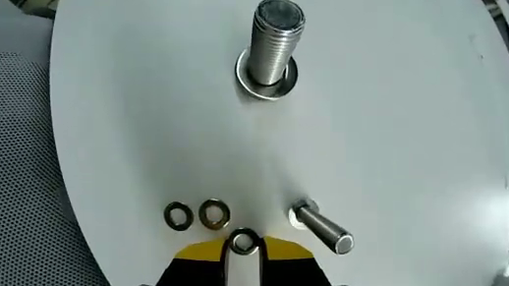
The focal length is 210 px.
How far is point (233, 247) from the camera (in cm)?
12.2
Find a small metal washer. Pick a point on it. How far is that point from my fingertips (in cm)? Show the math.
Where the fingertips would meet: pixel (252, 233), depth ≈ 12.8 cm
Small metal washer: pixel (212, 225), depth ≈ 12.3 cm
Ahead = object depth - fingertip depth = 12.3 - 12.8 = -0.5 cm
Right of the fingertips ≈ -2.5 cm
Down from the fingertips ≈ -0.7 cm
Straight-line distance = √(ahead² + right² + down²) = √((-0.5)² + (-2.5)² + (-0.7)²) = 2.6 cm
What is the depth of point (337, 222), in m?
0.123
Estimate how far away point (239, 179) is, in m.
0.126
